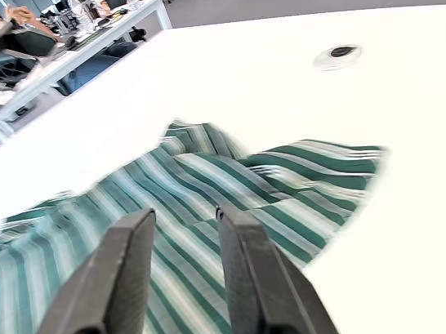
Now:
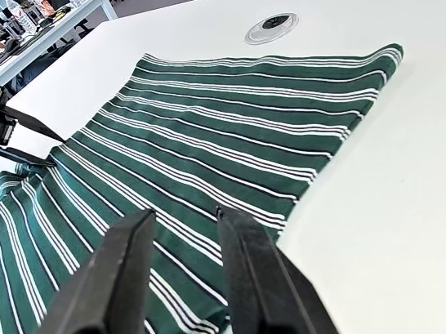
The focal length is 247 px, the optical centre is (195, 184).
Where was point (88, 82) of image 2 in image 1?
[156, 86]
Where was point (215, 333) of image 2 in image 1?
hidden
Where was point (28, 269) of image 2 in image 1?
hidden
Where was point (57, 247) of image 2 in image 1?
hidden
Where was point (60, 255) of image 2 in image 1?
hidden
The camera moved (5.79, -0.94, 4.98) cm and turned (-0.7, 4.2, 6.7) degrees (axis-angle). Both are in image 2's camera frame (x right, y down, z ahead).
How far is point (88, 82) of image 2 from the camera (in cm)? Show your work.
Same point in image 1: (156, 86)
Lens distortion: small
Without the rotation = (156, 86) rotated by (0.7, -4.2, -6.7) degrees = (125, 87)
Parallax in x = 125 - 88 = 37 px
Pixels from centre = 125 - 195 = -70 px
Depth = (focal length * move right - pixels from centre * move ahead) / parallax = (247 * 5.79 - (-70) * 4.98) / 37 = (1430.13 - (-348.6)) / 37 = 1778.73 / 37 = 48.1 cm
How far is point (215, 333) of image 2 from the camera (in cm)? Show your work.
Same point in image 1: hidden, so can't triangulate
Depth by eye ≈ 13.6 cm
